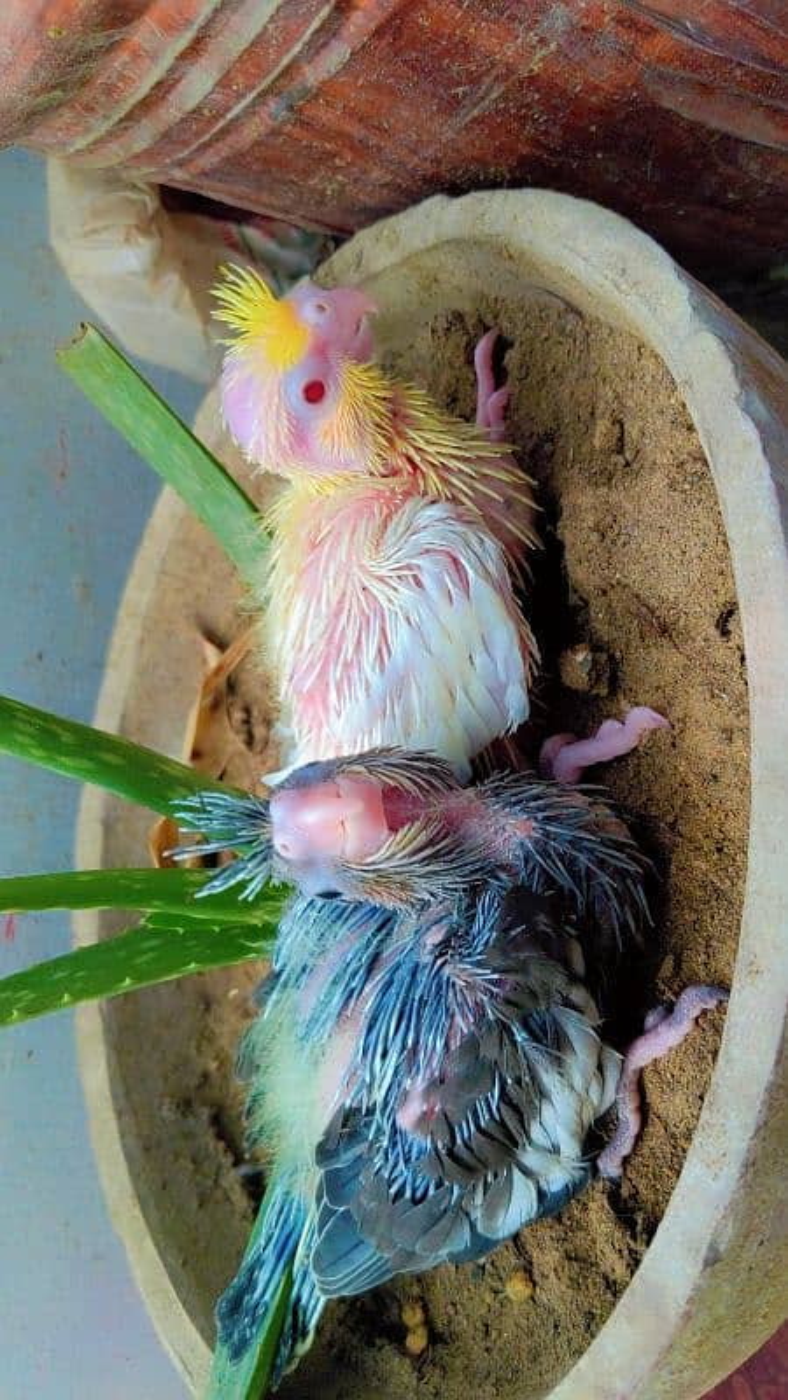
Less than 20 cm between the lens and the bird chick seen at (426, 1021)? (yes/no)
no
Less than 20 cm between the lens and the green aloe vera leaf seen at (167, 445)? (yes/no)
no
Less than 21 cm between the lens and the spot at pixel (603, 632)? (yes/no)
no
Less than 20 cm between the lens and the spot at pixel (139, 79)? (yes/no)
no
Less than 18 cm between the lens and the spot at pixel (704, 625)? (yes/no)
no
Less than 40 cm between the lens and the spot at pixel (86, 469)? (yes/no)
no
